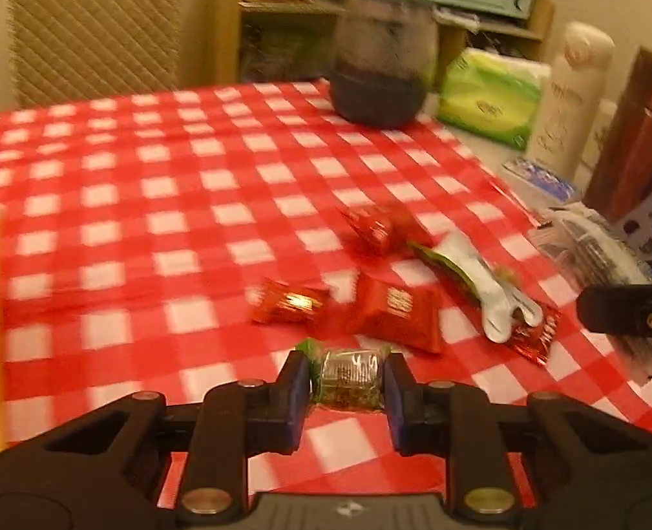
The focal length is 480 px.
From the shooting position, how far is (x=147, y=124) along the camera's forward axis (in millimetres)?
504

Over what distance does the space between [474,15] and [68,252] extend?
1200 mm

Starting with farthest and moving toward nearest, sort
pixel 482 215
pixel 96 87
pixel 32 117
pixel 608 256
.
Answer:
pixel 96 87, pixel 32 117, pixel 482 215, pixel 608 256

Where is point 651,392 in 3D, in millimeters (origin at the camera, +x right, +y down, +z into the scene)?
(232, 95, 281)

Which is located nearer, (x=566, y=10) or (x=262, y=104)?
(x=262, y=104)

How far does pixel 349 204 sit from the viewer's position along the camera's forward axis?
16.56 inches

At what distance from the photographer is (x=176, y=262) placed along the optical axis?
33.3cm

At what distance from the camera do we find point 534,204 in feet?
1.451

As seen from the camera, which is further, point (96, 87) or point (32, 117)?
point (96, 87)

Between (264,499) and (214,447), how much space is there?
1.8 centimetres

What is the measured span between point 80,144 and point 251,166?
19.2 cm

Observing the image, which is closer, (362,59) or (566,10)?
(362,59)

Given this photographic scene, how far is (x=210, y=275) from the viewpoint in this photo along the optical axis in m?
0.328

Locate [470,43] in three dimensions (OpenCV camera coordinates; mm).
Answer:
(386, -593, 1156)

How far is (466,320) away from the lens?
32.3cm

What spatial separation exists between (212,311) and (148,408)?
0.701ft

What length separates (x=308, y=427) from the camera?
0.248 metres

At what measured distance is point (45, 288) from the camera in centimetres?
29.4

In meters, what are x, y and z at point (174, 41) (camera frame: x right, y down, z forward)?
(-0.370, -0.531, 1.026)

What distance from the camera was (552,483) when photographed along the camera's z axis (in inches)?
2.84

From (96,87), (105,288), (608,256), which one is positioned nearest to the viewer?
(608,256)

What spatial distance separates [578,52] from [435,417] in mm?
468
